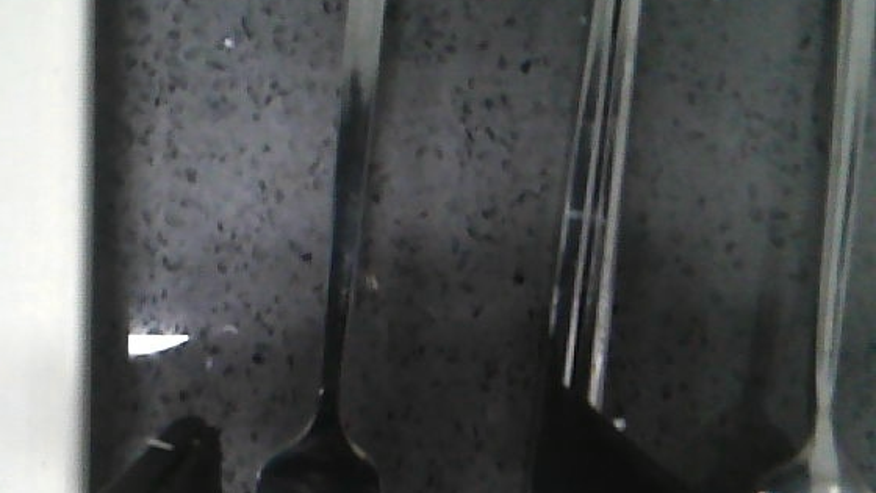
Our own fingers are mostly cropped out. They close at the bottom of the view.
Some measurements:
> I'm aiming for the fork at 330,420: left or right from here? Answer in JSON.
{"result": "left"}
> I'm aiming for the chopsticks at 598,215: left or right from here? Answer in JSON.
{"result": "right"}
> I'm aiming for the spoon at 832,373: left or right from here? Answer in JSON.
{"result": "right"}
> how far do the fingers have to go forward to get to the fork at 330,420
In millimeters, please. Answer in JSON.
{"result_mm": 35}
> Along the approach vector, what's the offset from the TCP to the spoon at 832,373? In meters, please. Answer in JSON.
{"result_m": 0.044}
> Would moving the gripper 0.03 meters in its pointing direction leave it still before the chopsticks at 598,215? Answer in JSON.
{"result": true}
